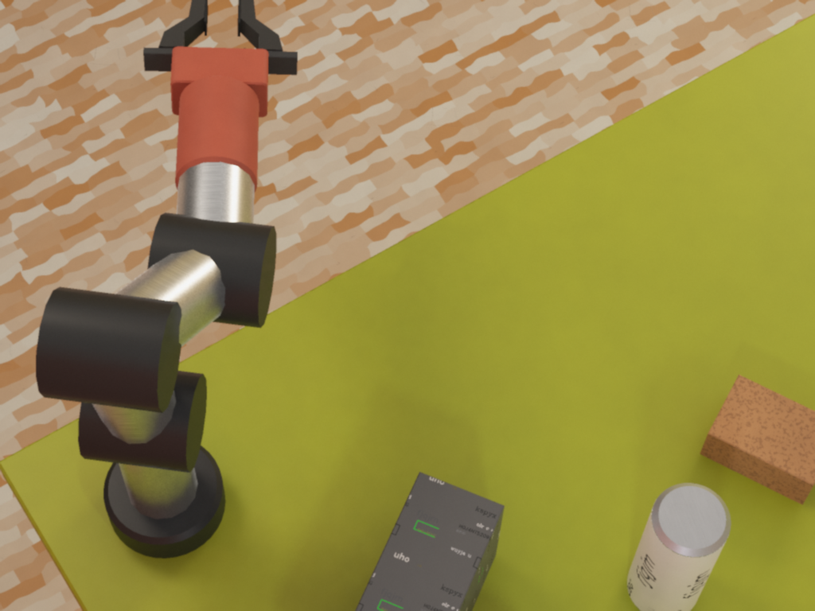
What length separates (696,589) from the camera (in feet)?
3.923

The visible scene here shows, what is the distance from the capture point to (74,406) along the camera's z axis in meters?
2.104

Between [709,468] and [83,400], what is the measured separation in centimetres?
51.7

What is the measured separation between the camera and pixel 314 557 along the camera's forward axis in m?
1.264

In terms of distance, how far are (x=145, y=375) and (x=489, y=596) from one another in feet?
1.240

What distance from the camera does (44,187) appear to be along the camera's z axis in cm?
226.0

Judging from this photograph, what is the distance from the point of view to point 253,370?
4.392 feet

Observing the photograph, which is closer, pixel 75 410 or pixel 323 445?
pixel 323 445

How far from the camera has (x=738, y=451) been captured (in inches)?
50.24

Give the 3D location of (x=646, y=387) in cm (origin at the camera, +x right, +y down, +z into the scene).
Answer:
(18.7, 6.4, 133.8)

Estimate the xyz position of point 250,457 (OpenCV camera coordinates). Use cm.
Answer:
(-11.9, 11.6, 130.2)

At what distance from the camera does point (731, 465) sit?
1299 mm

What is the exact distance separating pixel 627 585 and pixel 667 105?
0.440 m

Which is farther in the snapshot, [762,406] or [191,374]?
[762,406]

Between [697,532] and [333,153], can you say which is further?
[333,153]

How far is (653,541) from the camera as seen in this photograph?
3.774 feet

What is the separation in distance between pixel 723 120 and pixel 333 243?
848 mm

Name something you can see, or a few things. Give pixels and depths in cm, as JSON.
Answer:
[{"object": "box", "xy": [765, 439], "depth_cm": 127.6}]
